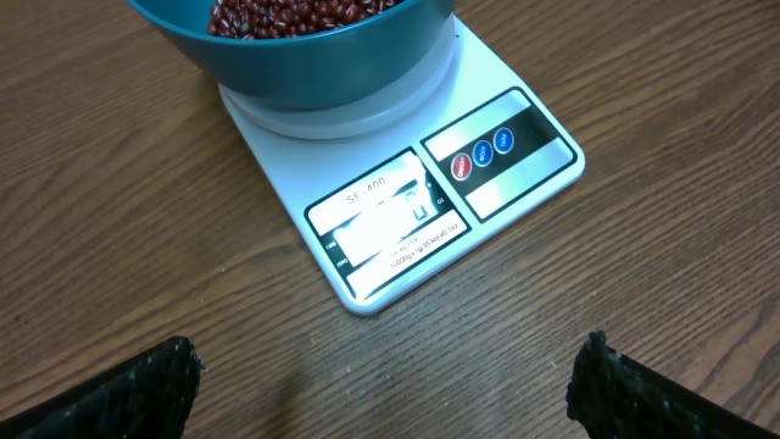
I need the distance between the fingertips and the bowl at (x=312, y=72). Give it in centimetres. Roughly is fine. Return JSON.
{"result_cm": 12}

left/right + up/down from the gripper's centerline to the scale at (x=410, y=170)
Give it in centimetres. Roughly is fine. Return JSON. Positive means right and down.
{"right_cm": 1, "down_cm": 0}

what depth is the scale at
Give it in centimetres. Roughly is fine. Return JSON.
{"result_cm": 21}

